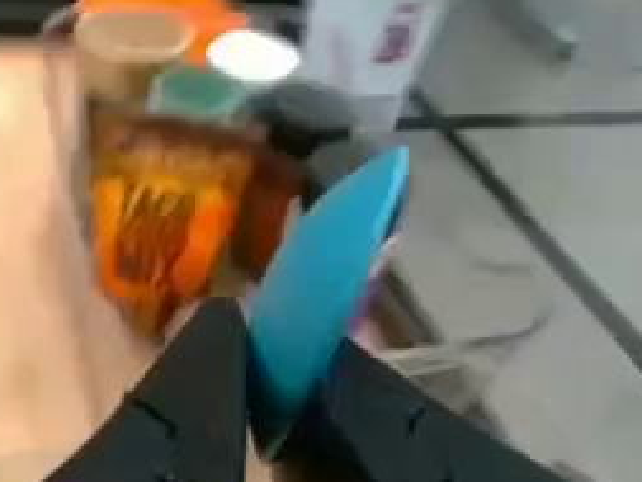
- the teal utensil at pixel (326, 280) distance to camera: 88 millimetres
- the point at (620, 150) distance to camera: 2434 millimetres
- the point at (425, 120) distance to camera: 2316 millimetres
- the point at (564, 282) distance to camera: 1914 millimetres
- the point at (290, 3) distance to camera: 626 millimetres
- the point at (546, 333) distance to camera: 1767 millimetres
